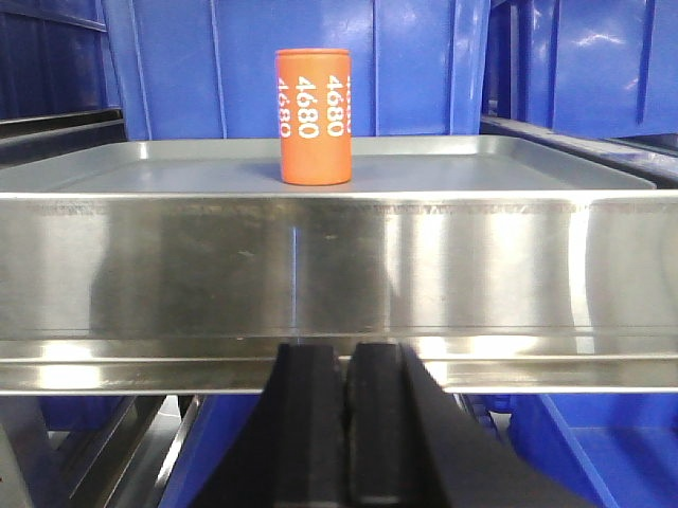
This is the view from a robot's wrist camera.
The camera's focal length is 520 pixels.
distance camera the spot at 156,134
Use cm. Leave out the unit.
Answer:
47.0
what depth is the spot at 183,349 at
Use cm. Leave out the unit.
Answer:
25.1
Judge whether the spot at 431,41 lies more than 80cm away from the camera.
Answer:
No
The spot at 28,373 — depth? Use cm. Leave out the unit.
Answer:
25.3
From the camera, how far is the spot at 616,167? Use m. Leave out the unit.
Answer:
0.286
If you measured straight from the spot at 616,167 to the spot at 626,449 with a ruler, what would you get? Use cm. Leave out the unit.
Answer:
76.0
